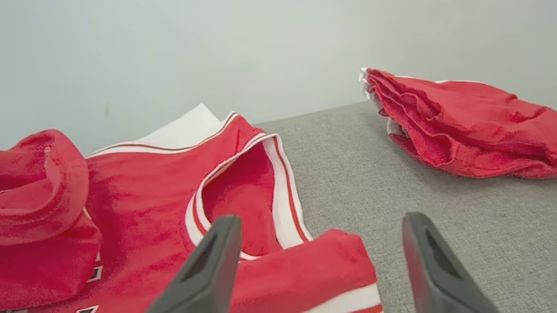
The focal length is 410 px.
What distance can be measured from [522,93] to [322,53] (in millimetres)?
361

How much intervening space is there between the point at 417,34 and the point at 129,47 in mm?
409

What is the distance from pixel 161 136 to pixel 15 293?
0.631ft

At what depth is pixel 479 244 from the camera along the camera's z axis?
0.23 metres

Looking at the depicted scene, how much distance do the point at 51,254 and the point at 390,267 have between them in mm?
189

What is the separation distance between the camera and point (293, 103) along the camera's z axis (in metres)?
0.64

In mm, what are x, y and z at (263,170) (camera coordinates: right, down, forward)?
(-11, 11, 311)

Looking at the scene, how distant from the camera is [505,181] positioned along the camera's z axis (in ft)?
0.91

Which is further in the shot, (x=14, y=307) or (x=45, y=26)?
(x=45, y=26)

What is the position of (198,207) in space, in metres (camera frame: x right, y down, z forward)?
(-0.052, 0.034, 0.271)

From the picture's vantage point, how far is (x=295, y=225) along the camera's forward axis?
0.26m

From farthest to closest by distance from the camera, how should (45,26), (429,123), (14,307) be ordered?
(45,26) → (429,123) → (14,307)

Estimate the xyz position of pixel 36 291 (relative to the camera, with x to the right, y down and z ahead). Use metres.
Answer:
(-0.128, 0.072, 0.226)

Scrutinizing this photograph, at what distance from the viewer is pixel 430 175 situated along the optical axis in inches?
11.66

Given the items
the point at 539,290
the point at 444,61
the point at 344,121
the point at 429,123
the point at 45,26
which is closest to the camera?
the point at 539,290

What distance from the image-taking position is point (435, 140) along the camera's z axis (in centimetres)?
27.1

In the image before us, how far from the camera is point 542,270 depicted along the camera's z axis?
0.20m

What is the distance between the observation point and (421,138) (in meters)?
0.28

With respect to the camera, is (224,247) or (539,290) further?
(539,290)

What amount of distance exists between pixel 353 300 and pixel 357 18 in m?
0.50

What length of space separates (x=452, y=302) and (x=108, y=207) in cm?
27.0

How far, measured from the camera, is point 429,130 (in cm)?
27.7
